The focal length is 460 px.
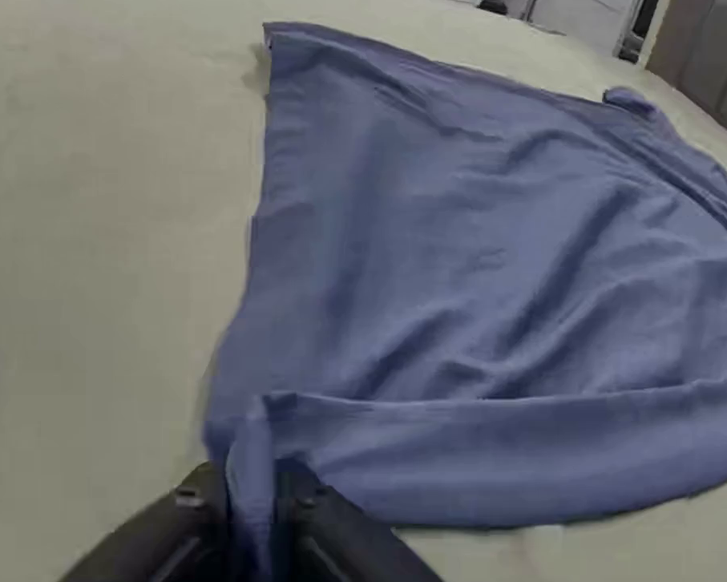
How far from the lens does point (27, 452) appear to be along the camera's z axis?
0.100 metres

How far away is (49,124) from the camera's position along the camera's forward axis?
20.8 cm

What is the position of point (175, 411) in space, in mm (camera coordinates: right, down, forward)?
(-55, 37, 125)

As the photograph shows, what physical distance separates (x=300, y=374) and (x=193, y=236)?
0.076 m

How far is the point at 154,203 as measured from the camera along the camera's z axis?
0.604ft

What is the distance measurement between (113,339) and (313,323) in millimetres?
70

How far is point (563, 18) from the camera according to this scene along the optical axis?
2712mm

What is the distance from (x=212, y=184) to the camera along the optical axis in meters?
0.203

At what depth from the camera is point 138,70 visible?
0.928ft

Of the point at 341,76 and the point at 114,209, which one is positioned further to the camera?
the point at 341,76

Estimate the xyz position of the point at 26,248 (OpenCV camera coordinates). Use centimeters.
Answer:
(-13.3, -1.6, 14.6)

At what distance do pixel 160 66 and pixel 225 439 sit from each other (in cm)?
29.8

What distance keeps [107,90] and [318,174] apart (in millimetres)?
164

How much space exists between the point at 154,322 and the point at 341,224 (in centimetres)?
9.6

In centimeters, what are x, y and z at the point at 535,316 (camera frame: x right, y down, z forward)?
(7.9, 1.2, 20.1)

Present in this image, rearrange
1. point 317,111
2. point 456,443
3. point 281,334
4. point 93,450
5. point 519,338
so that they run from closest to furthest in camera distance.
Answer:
1. point 93,450
2. point 456,443
3. point 281,334
4. point 519,338
5. point 317,111

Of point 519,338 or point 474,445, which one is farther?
point 519,338

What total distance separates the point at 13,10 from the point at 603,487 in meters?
0.692

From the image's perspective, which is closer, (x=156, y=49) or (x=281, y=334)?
(x=281, y=334)

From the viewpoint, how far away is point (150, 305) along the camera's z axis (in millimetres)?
148

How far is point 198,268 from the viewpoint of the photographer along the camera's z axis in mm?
166

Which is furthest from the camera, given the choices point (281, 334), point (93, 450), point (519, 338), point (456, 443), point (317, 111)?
point (317, 111)

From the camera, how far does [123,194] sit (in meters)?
0.183
